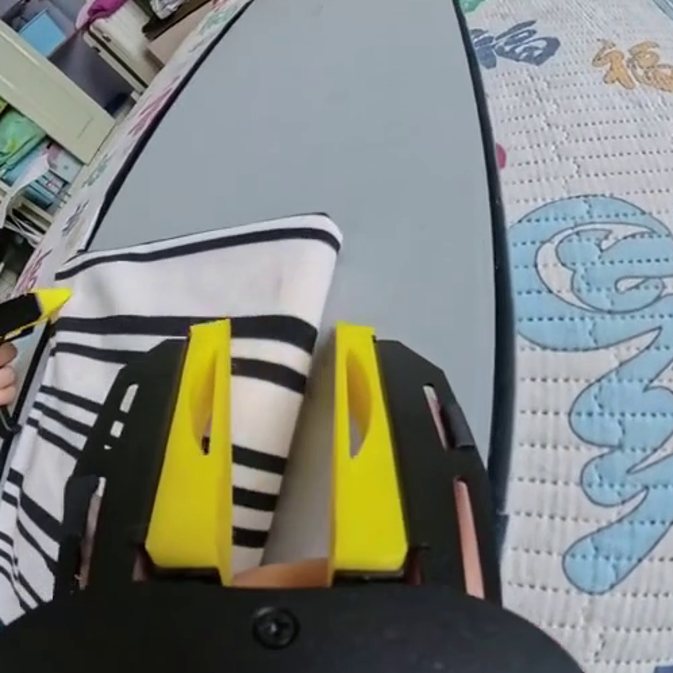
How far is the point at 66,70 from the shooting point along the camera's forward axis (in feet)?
7.390

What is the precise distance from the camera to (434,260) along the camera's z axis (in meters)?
0.234

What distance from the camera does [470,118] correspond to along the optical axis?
269mm

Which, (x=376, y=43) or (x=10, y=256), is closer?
(x=376, y=43)

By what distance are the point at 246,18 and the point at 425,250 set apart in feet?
3.208

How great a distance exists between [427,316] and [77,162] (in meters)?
3.374

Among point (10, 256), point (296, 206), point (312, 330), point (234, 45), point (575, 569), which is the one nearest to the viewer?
point (575, 569)

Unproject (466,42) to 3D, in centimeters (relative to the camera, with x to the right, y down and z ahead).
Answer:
(14.7, -29.9, 31.9)

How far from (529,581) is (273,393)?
16.4 cm

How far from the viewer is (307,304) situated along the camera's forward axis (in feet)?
0.737

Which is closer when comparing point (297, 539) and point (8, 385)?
point (297, 539)

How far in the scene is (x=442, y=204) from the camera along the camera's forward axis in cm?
24.7

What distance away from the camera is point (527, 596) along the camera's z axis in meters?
0.148

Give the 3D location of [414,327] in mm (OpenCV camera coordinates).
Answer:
(45, -5, 221)

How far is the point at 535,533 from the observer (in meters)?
0.160

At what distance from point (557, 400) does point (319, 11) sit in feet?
2.363

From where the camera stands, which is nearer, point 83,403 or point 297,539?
point 297,539

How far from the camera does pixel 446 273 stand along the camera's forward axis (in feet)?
0.741

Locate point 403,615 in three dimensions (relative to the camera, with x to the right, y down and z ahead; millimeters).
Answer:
(11, 41, 48)

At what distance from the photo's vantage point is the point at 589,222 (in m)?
0.210

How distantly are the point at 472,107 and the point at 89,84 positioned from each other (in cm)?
377.6

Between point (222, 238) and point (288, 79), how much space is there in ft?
1.051

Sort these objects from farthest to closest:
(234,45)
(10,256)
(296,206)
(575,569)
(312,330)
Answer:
(10,256), (234,45), (296,206), (312,330), (575,569)
